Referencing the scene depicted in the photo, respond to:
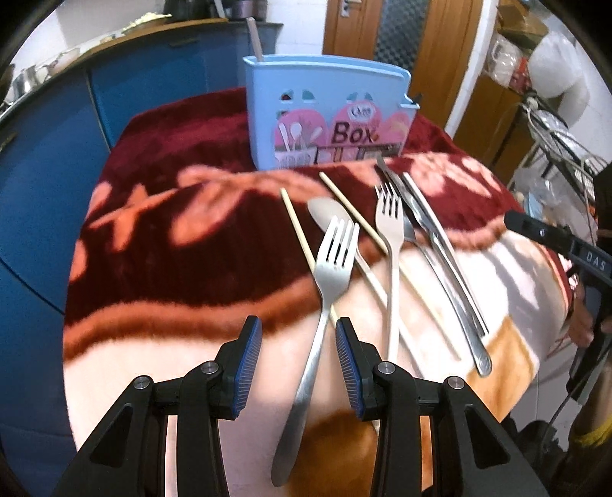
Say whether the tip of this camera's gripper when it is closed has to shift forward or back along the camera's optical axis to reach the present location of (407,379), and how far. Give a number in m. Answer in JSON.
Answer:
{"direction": "back", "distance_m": 0.062}

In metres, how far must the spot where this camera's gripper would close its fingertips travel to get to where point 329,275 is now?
0.04

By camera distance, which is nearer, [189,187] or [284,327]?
[284,327]

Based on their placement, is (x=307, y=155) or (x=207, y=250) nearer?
(x=207, y=250)

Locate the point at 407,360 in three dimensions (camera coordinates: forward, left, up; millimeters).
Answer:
(124, -65, -60)

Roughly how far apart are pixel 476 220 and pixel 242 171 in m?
0.26

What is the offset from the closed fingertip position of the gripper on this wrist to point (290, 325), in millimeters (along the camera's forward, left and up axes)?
(5, 6, -3)

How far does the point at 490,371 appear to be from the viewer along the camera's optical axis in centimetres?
11.8

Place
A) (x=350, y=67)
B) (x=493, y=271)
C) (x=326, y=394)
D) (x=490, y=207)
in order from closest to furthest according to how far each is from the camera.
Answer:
(x=326, y=394) → (x=350, y=67) → (x=493, y=271) → (x=490, y=207)

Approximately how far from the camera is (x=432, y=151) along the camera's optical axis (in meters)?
0.32

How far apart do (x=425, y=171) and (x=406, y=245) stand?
0.14m

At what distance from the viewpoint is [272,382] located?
0.12 m

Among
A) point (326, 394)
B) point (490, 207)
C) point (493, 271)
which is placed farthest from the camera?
point (490, 207)

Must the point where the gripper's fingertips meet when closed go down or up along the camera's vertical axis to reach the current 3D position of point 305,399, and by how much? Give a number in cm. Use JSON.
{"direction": "down", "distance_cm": 4.0}

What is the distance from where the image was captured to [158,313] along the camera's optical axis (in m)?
0.13

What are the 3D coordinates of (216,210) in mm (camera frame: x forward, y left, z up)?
(180, 68, 42)

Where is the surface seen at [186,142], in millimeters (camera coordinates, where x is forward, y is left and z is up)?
(246, 145, 150)

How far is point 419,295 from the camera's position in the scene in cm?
14.9

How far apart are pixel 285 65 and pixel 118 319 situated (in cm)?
22.3

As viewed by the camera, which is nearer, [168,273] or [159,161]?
[168,273]

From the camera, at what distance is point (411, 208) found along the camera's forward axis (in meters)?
0.19

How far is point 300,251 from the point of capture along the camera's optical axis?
16.4 centimetres

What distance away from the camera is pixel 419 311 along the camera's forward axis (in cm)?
14.3

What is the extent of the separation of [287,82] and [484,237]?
9.29 inches

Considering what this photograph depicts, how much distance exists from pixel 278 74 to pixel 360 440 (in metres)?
0.25

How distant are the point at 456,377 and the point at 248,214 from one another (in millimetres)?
170

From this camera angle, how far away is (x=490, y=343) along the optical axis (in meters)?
0.13
